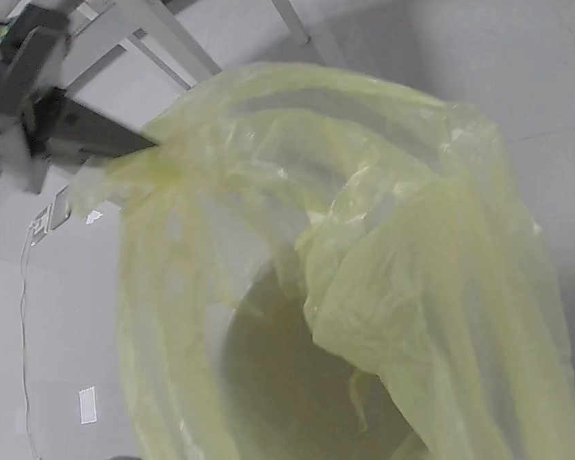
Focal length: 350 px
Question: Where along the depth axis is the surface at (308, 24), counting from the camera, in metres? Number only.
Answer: 0.843

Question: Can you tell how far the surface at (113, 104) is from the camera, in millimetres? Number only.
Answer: 1206

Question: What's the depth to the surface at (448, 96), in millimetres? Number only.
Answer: 569

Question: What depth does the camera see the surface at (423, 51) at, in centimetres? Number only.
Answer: 63.8

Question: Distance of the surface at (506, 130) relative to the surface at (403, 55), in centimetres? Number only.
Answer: 26.9

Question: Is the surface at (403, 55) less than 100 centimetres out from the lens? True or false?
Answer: True.

